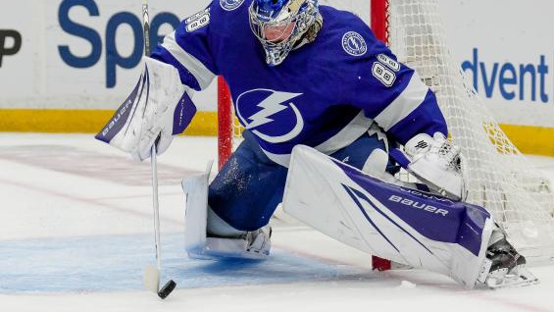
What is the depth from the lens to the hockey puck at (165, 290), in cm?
745.3
